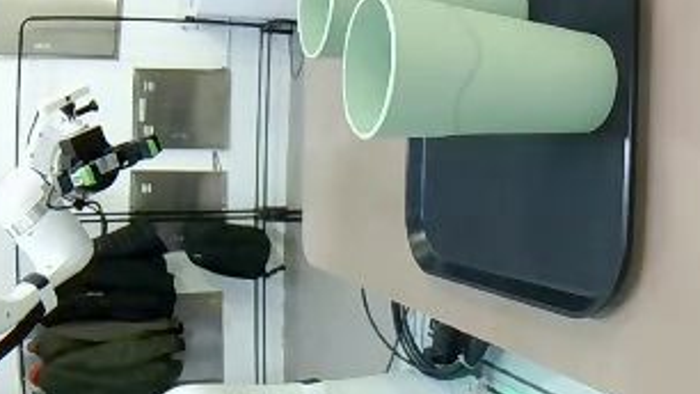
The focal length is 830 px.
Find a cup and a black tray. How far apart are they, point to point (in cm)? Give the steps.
Cup: at (433, 69), depth ≈ 44.8 cm
Black tray: at (520, 216), depth ≈ 63.3 cm
Gap in the image plane ≈ 9.4 cm
Depth gap = 63.3 − 44.8 = 18.5 cm
Distance = √(gap in the image plane² + depth gap²) = √(9.4² + 18.5²) = 20.8 cm
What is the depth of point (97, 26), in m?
3.946
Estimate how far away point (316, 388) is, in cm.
100.0
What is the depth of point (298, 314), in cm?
431.4
